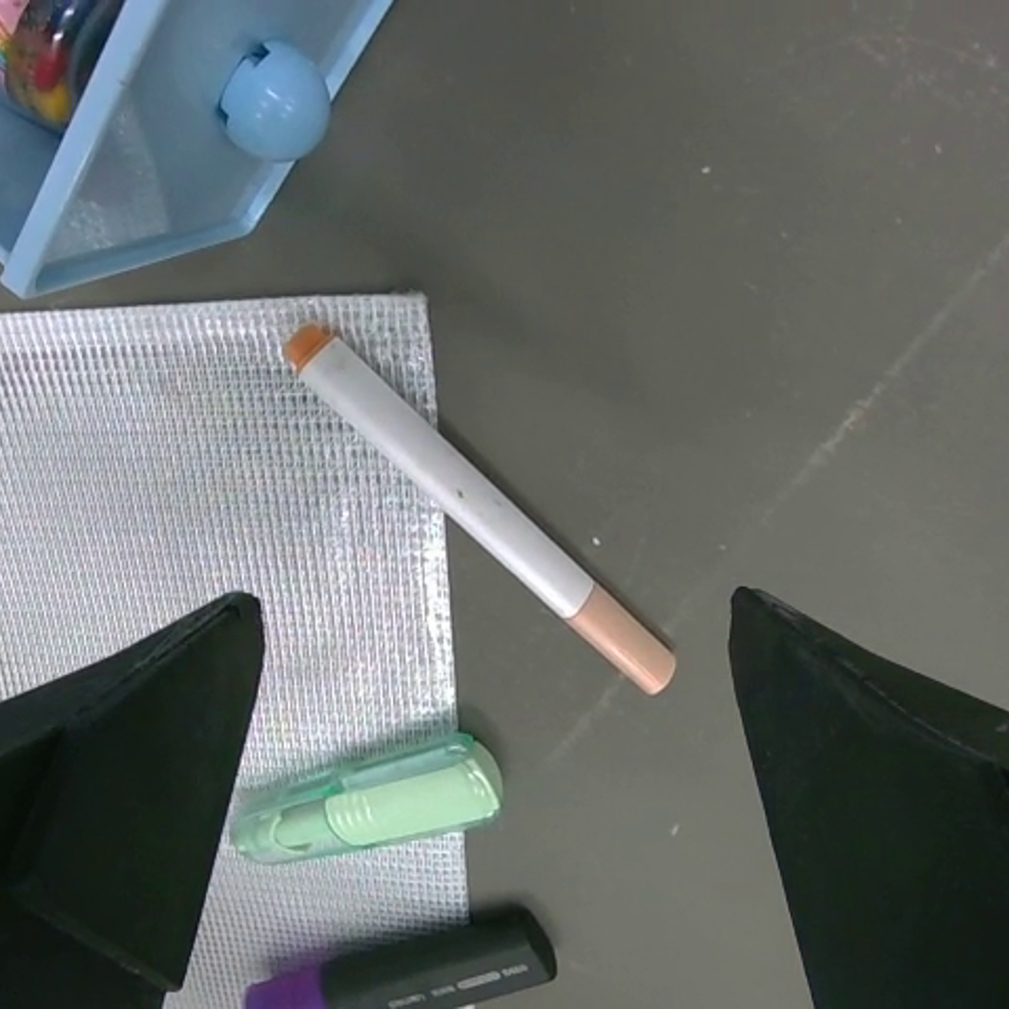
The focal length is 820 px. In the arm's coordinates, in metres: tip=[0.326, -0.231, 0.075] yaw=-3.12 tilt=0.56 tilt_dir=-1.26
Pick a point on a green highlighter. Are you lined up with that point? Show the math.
Green highlighter: pixel (436, 789)
Spot straight below the gripper: (531, 514)
Gap right in the image ≈ -0.024 m
Gap up in the image ≈ -0.080 m
Image right, in the arm's axes = (cos(yaw), sin(yaw)) = (cos(-3.12), sin(-3.12)) = (-1.000, -0.022)
Image up, in the arm's axes = (-sin(yaw), cos(yaw)) = (0.022, -1.000)
Move = gap right * image right + gap up * image up = -0.024 * (-1.000, -0.022) + (-0.080) * (0.022, -1.000) = (0.022, 0.081) m
New position = tip + move = (0.326, -0.231) + (0.022, 0.081) = (0.348, -0.150) m
Distance to move = sqrt(0.022^2 + 0.081^2) = 0.084 m
Lined up (within 0.02 m)? 0.084 >= 0.02, so no
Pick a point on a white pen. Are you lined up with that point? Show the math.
White pen: pixel (322, 358)
Spot straight below the gripper: (531, 514)
Gap right in the image ≈ -0.046 m
Gap up in the image ≈ 0.038 m
Image right, in the arm's axes = (cos(yaw), sin(yaw)) = (cos(-3.12), sin(-3.12)) = (-1.000, -0.022)
Image up, in the arm's axes = (-sin(yaw), cos(yaw)) = (0.022, -1.000)
Move = gap right * image right + gap up * image up = -0.046 * (-1.000, -0.022) + 0.038 * (0.022, -1.000) = (0.047, -0.037) m
New position = tip + move = (0.326, -0.231) + (0.047, -0.037) = (0.373, -0.268) m
Distance to move = sqrt(0.047^2 + (-0.037)^2) = 0.060 m
Lined up (within 0.02 m)? 0.060 >= 0.02, so no
